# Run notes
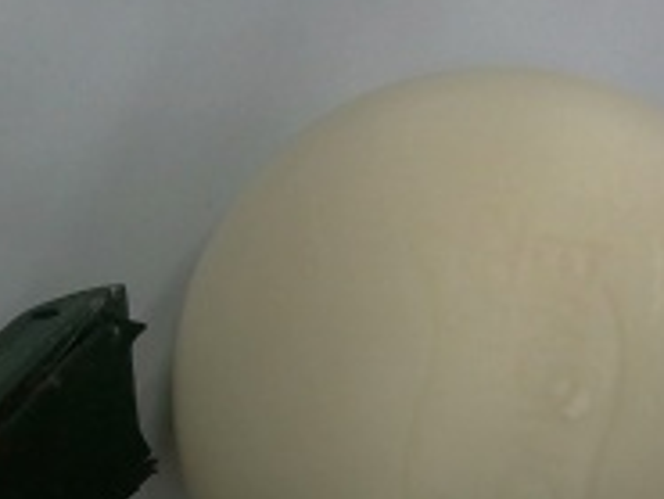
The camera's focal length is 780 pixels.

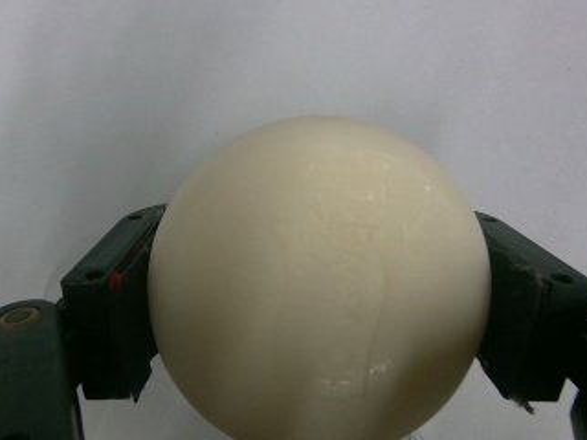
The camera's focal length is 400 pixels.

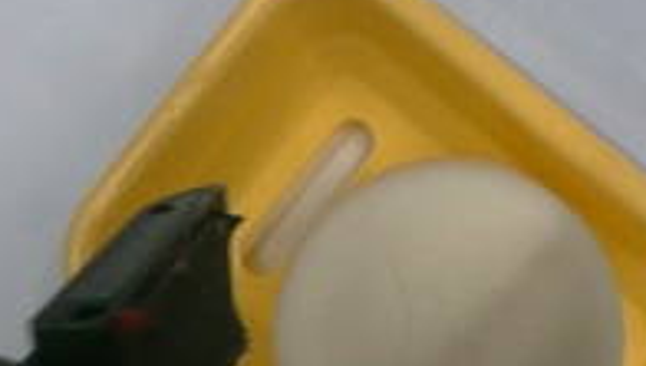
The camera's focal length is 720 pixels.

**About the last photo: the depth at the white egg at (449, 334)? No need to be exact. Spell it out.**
One hundred twenty-two millimetres.

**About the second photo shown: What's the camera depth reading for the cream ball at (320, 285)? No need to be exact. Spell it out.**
Sixty-nine millimetres.

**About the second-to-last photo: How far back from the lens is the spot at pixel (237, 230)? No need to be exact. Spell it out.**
Seventy millimetres.

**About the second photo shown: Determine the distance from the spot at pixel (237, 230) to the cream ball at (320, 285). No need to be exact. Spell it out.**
Seventeen millimetres.

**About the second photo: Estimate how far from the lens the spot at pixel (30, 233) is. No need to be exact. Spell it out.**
One hundred thirty-two millimetres.

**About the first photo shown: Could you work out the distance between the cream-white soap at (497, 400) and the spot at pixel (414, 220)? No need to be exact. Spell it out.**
Nineteen millimetres.

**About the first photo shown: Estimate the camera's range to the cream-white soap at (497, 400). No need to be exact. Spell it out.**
Seventy-two millimetres.

